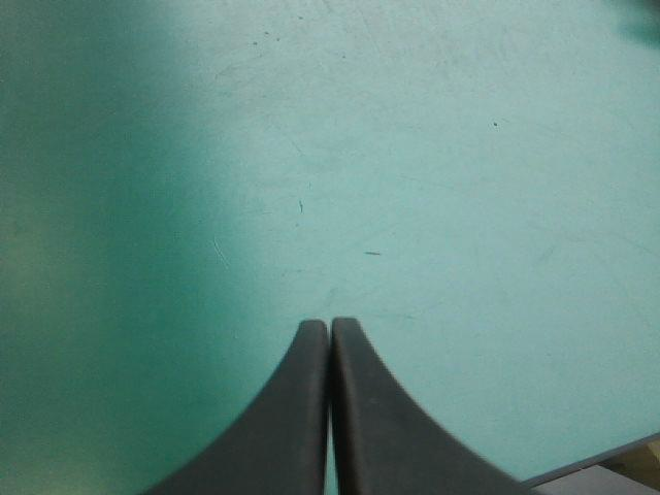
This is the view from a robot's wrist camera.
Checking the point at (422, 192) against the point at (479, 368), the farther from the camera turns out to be the point at (422, 192).
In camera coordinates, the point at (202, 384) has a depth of twenty-six centimetres.
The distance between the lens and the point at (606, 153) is thirty-three centimetres.
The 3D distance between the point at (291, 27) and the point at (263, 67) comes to four centimetres.
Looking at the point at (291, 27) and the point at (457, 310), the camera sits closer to the point at (457, 310).
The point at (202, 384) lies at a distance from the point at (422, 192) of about seventeen centimetres.
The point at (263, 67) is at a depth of thirty-six centimetres.
